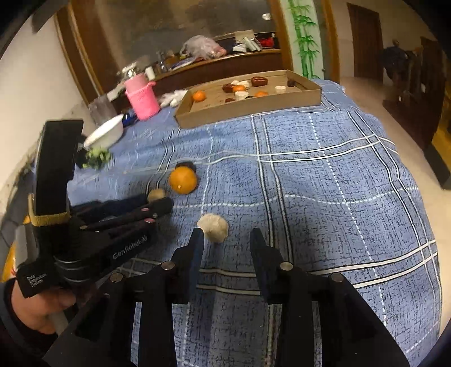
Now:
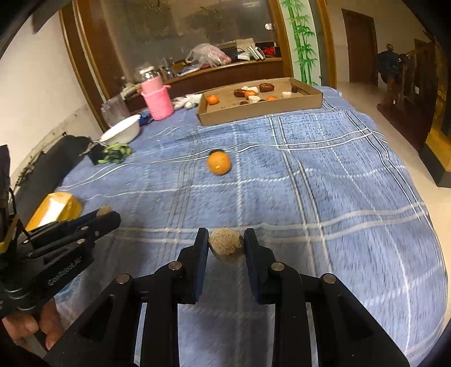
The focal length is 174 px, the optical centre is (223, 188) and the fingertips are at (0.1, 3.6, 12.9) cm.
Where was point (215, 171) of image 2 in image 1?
[177, 190]
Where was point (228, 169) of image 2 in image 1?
[194, 187]
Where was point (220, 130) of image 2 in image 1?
[194, 135]
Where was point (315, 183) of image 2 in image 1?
[295, 217]
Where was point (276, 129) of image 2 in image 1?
[260, 133]
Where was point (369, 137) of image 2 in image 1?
[376, 147]
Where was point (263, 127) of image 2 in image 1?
[244, 131]
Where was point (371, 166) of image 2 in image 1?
[376, 188]
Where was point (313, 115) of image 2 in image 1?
[307, 116]
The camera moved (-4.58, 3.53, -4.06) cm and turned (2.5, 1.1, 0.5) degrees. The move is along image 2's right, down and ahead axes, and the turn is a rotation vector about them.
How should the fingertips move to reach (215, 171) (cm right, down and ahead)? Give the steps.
Same point in image 1: (177, 190)
Lens distortion: small
With the camera's turn undone = (177, 190) rotated by (-2.5, -1.1, -0.5) degrees = (173, 198)
Parallax in x = 173 - 215 = -42 px
Pixels from centre = 173 - 223 = -50 px
Depth = (focal length × move right - pixels from centre × move ahead) / parallax = (174 × (-4.58) - (-50) × (-4.06)) / (-42) = (-796.92 - 203) / (-42) = -999.92 / (-42) = 23.8 cm
Right of the camera = (x - centre x) × depth / focal length = (215 - 223) × 23.8 / 174 = -1.1 cm
Down from the camera = (y - centre y) × depth / focal length = (171 - 188) × 23.8 / 174 = -2.3 cm
From the fingertips = (right, down, depth) - fingertips = (-1.1, -2.3, 23.8) - (0.1, 3.6, 12.9) = (-1.2, -5.9, 10.9) cm
Would the fingertips close on that exact spot? no
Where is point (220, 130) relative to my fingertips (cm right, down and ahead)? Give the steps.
Same point in image 1: (194, 135)
Lens distortion: small
With the camera's turn undone = (194, 135) rotated by (-2.5, -1.1, -0.5) degrees = (191, 143)
Parallax in x = 191 - 220 = -29 px
Pixels from centre = 191 - 223 = -32 px
Depth = (focal length × move right - pixels from centre × move ahead) / parallax = (174 × (-4.58) - (-32) × (-4.06)) / (-29) = (-796.92 - 129.92) / (-29) = -926.84 / (-29) = 32.0 cm
Right of the camera ≈ -0.8 cm
Down from the camera ≈ -11.1 cm
From the fingertips = (right, down, depth) - fingertips = (-0.8, -11.1, 32.0) - (0.1, 3.6, 12.9) = (-0.9, -14.7, 19.1) cm
Would the fingertips close on that exact spot? no
